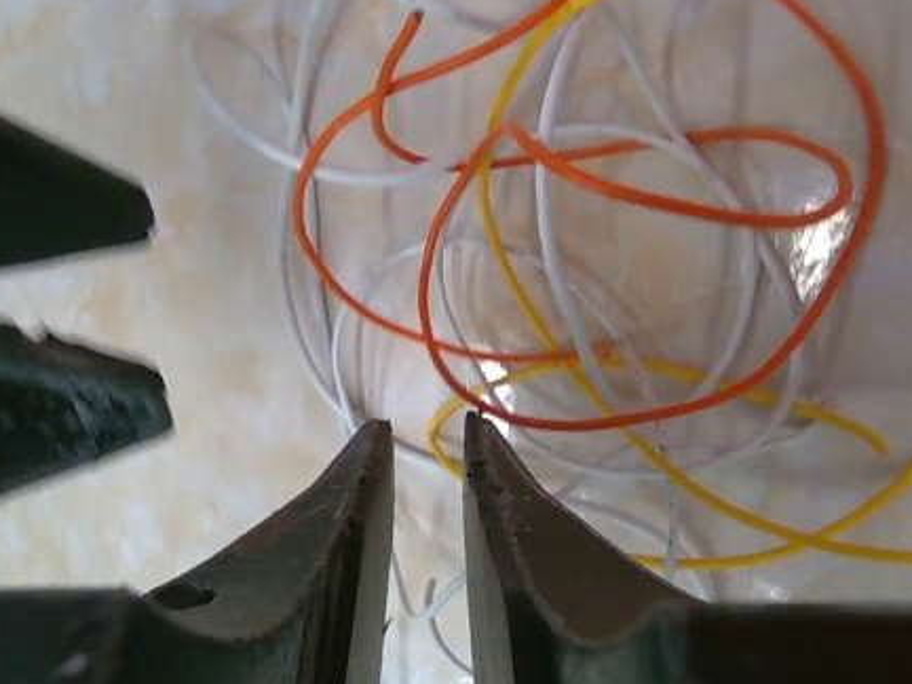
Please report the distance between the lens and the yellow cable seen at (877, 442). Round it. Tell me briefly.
In this image, the depth of the yellow cable seen at (877, 442) is roughly 0.13 m.
